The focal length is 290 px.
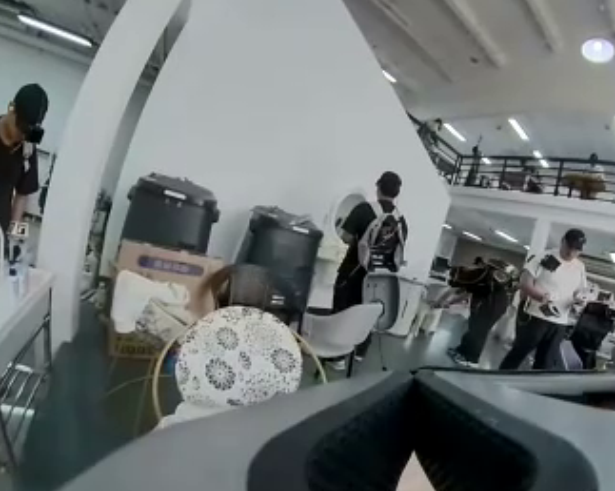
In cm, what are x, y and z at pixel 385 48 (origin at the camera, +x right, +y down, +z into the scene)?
(168.2, -504.2, 625.7)

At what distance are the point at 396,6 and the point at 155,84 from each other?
5.512 metres

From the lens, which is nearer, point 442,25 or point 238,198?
point 238,198

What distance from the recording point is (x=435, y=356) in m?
2.994

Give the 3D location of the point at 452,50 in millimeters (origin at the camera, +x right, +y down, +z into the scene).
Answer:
(3083, -4664, 5314)

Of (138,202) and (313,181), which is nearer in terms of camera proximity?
(138,202)

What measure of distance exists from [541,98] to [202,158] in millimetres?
6455

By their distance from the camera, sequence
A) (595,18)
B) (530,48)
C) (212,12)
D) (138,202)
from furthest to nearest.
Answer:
(530,48) → (595,18) → (212,12) → (138,202)

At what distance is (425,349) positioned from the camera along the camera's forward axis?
316.1 cm

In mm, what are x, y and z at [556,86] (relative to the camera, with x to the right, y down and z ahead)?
(4910, -3419, 3951)

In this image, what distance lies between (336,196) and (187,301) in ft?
6.780

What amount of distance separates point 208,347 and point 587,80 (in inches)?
280.53

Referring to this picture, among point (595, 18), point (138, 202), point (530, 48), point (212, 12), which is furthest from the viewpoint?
point (530, 48)

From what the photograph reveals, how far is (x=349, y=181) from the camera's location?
10.056ft

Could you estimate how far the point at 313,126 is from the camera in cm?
275.2

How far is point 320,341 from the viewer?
1.491 meters

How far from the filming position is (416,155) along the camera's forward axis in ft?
11.180

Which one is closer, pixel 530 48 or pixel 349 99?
pixel 349 99

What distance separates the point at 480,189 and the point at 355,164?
369.7 centimetres

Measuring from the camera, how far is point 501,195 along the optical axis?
4.693 metres

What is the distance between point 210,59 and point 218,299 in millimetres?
1914

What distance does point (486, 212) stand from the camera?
17.183ft

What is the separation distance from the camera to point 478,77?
18.085 ft
